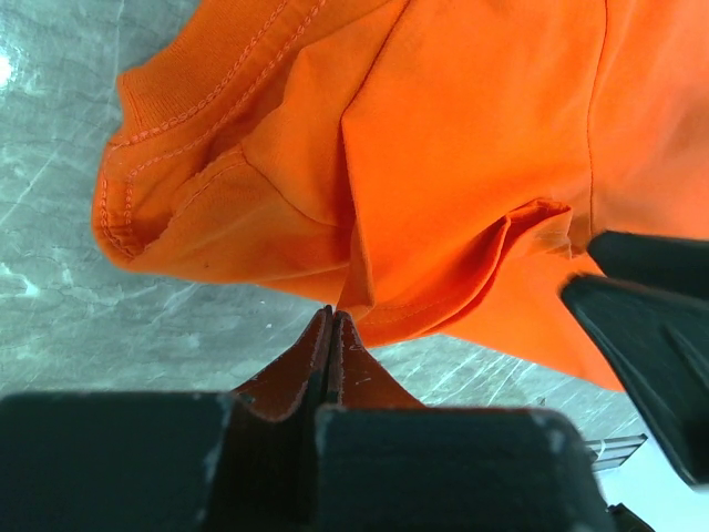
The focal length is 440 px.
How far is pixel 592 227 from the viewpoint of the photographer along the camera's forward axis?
24.8 cm

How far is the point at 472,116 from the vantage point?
17.5 centimetres

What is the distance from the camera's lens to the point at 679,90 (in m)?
0.221

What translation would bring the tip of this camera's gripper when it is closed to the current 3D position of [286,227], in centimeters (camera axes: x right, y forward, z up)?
(-1.7, 0.3, 3.2)

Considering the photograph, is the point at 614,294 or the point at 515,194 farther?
the point at 515,194

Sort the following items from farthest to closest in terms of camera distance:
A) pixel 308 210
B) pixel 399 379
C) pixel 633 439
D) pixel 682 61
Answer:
pixel 633 439 → pixel 399 379 → pixel 682 61 → pixel 308 210

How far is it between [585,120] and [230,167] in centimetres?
17.0

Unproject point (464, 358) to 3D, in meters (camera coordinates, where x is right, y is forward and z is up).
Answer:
(0.079, 0.306, -0.063)

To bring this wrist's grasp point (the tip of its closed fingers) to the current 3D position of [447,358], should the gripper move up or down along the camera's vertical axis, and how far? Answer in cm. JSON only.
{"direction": "down", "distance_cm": 4.3}

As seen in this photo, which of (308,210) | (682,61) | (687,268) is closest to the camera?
(308,210)

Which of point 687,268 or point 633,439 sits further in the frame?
point 633,439

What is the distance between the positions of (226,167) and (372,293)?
0.070 metres

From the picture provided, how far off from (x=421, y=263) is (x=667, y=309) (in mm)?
88

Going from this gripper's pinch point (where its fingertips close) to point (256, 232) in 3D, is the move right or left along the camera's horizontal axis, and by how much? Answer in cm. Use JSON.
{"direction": "left", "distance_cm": 2.7}

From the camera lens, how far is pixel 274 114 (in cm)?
12.5

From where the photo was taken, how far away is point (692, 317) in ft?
0.455

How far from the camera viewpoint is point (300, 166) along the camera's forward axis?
14.0cm

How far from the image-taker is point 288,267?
0.166 m

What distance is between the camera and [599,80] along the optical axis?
0.195 m

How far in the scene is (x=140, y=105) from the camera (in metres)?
0.122

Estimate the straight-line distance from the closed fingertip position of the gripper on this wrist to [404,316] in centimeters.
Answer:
5.2

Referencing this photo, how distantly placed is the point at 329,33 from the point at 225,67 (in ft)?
0.113

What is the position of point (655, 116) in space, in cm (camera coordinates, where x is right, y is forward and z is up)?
(15.8, 22.4, 7.9)

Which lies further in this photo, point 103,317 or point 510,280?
point 510,280

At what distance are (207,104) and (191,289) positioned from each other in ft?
0.258

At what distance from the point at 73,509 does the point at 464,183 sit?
0.184 metres

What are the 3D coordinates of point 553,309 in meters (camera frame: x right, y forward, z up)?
(0.142, 0.305, -0.029)
